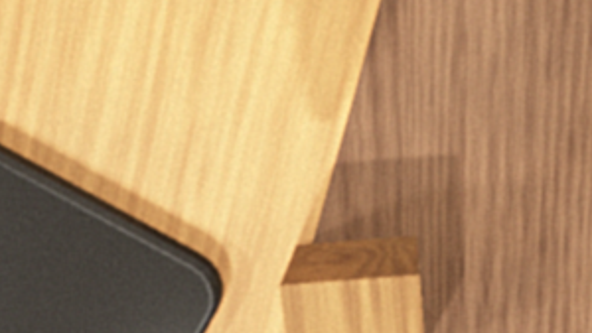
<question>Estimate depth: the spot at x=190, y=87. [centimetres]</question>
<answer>20.3</answer>
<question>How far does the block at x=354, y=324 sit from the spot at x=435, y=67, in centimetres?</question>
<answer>6.1</answer>
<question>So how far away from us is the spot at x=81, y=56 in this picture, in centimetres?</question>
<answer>20.4</answer>
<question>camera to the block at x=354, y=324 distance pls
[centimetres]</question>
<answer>17.9</answer>
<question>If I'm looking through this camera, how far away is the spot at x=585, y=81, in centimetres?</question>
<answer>19.2</answer>
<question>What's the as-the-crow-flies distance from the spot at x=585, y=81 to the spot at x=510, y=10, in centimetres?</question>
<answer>2.4</answer>
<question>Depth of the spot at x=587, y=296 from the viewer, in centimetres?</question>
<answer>20.2</answer>
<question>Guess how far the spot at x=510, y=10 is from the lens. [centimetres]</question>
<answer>19.1</answer>
